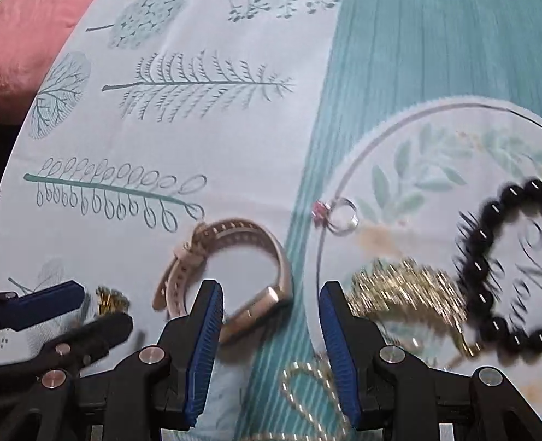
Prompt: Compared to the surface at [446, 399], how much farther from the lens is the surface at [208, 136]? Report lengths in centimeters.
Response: Something like 13.9 centimetres.

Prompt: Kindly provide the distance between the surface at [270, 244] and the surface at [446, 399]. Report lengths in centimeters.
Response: I get 12.4 centimetres.

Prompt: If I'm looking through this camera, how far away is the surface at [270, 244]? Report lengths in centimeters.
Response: About 17.6 centimetres.

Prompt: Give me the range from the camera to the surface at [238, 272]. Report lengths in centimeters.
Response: 17.7 centimetres or so.

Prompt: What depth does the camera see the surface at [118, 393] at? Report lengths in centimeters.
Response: That's 6.2 centimetres.

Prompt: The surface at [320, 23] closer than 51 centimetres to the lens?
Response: yes

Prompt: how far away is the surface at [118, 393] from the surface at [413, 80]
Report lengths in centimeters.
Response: They're about 21.1 centimetres apart.

